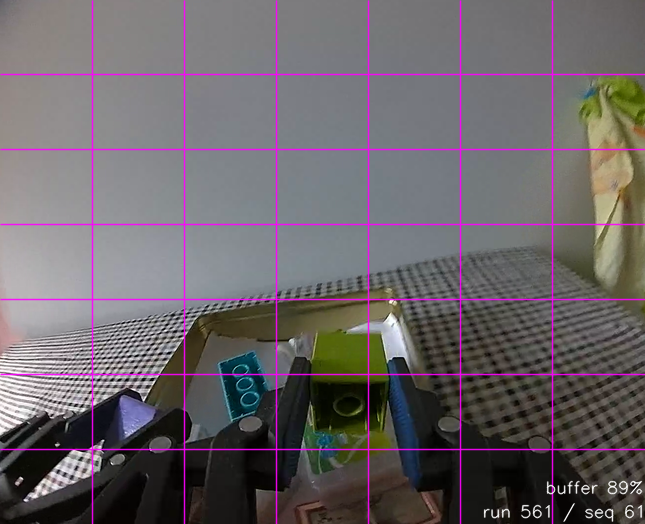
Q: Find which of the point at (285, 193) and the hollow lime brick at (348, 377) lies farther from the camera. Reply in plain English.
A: Out of the point at (285, 193) and the hollow lime brick at (348, 377), the one further from the camera is the point at (285, 193).
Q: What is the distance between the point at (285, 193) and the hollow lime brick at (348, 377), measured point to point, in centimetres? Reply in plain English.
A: The vector from the point at (285, 193) to the hollow lime brick at (348, 377) has a length of 33.6 centimetres.
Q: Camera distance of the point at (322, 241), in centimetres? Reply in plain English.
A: From the lens, the point at (322, 241) is about 43.4 centimetres away.
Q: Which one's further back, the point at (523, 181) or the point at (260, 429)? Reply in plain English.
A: Of the point at (523, 181) and the point at (260, 429), the more remote from the camera is the point at (523, 181).
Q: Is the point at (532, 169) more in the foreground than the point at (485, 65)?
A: No
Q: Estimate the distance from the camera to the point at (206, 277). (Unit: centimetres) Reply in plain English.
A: The distance between the camera and the point at (206, 277) comes out to 45.3 centimetres.
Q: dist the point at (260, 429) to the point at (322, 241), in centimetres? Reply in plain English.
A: Straight-line distance, the point at (260, 429) to the point at (322, 241): 37.1 centimetres.
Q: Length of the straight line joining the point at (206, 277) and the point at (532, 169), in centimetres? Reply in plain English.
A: The point at (206, 277) and the point at (532, 169) are 54.1 centimetres apart.
